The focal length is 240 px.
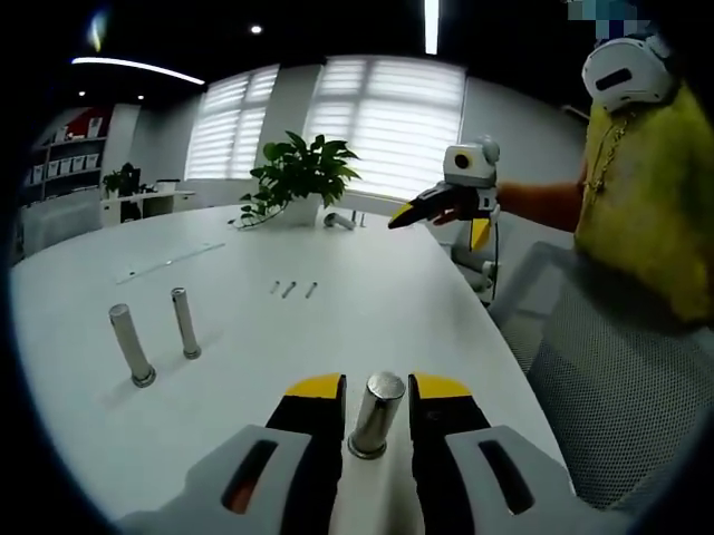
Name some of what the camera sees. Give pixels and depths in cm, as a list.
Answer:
- pin (377, 415): 10.1 cm

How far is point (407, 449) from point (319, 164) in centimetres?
84.4

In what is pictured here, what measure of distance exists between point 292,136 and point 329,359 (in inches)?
32.70

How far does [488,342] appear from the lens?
0.918 feet

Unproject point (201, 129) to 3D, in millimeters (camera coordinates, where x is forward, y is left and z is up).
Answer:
(2559, 2847, 2340)

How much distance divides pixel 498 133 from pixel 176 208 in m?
3.85

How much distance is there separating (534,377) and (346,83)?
3016mm

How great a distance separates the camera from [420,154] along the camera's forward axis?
2.19 meters

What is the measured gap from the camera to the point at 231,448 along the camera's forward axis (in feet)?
0.14

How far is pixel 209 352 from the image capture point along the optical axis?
0.17m

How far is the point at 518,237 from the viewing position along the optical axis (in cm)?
215.5

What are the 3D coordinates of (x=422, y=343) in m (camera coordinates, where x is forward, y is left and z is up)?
(0.259, -0.055, -0.083)

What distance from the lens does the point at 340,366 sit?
201mm

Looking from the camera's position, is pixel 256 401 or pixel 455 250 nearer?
pixel 256 401

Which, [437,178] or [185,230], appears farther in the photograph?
[437,178]

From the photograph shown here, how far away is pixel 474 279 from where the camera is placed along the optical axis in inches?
65.00

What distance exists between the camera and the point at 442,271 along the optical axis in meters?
0.58
